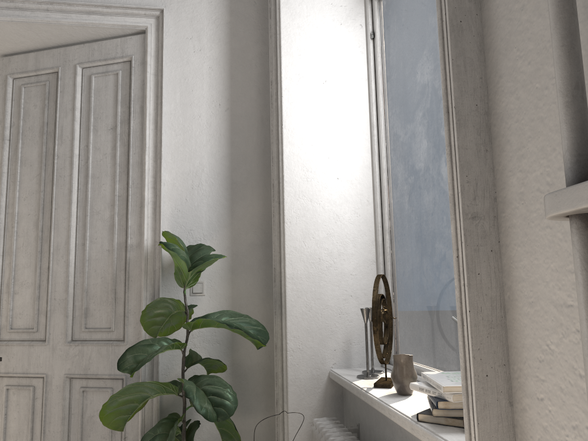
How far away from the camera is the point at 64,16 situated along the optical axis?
2836mm

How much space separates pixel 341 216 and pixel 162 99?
1192 mm

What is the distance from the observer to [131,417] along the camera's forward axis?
253cm

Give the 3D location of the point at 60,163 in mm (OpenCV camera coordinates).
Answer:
(-1349, -355, 2942)

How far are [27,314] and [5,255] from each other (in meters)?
0.39

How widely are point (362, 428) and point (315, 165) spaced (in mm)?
1238

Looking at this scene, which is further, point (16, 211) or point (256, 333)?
point (16, 211)

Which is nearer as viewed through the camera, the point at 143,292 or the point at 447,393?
the point at 447,393

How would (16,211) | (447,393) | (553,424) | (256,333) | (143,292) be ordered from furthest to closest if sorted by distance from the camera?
(16,211) > (143,292) > (256,333) > (447,393) > (553,424)

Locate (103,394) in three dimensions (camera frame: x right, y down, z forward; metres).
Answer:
(-1.01, 0.90, 2.70)

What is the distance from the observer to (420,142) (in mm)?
2115

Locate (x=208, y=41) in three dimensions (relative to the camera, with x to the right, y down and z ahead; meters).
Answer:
(-0.50, -1.06, 2.95)

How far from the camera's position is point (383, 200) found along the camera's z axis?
2.52 m

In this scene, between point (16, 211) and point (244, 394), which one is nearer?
point (244, 394)

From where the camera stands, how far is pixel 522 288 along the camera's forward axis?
0.55 m

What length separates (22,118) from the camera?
10.1ft

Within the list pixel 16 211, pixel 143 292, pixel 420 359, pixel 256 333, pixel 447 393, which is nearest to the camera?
pixel 447 393

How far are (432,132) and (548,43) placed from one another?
1.53 metres

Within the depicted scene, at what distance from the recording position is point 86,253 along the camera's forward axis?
283 cm

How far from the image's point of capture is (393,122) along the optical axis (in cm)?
244

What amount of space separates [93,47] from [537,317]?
306cm

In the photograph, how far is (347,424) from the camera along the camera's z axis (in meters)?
2.36

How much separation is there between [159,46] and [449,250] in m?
2.01
